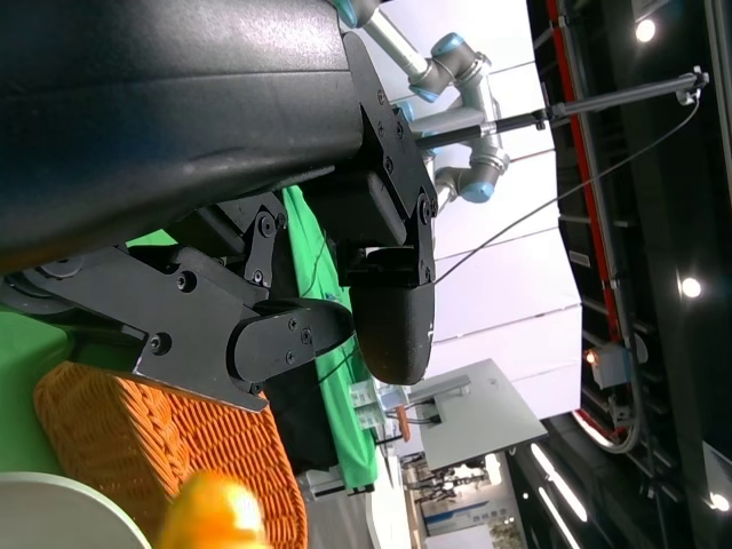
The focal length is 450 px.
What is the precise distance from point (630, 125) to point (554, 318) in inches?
62.11

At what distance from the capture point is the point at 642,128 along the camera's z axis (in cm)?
278.1

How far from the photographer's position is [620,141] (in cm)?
310.7

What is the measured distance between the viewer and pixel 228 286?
10.6 cm

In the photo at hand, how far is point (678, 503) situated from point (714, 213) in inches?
109.44

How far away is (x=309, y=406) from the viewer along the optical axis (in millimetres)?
976

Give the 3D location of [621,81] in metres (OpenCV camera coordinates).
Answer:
(1.573, -1.226, 2.803)

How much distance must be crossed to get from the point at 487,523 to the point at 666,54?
4317 millimetres

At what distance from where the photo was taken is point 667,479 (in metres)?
4.058

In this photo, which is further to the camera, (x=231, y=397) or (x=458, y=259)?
(x=458, y=259)

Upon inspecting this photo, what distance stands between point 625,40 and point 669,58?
0.286 metres

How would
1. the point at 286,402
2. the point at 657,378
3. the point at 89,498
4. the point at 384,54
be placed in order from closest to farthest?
the point at 89,498 < the point at 286,402 < the point at 384,54 < the point at 657,378

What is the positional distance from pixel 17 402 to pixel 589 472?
5491 millimetres

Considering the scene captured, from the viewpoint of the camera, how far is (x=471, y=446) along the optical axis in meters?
1.301

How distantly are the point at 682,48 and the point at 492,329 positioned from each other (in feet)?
6.415

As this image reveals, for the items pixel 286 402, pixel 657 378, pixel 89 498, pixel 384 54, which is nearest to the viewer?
pixel 89 498

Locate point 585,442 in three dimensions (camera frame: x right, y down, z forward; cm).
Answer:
(236.9, 186.1, 496.6)

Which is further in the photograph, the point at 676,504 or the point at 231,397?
the point at 676,504

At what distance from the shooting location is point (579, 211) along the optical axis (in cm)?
382.8

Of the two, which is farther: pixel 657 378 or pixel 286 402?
pixel 657 378

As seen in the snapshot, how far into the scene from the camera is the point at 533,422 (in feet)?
4.303

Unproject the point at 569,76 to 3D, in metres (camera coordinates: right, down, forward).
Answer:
(1.404, -1.429, 3.181)

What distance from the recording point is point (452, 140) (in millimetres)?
926
